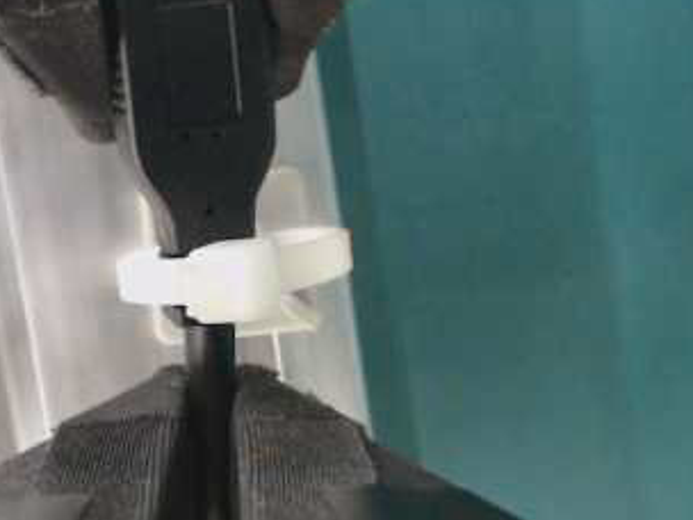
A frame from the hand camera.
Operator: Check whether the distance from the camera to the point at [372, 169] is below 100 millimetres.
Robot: no
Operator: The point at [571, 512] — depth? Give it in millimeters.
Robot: 223
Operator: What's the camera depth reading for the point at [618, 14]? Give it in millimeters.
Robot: 223
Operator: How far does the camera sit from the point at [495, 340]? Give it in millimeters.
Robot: 221
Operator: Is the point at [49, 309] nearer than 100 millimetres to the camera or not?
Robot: no
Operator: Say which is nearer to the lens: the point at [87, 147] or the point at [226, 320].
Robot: point at [226, 320]
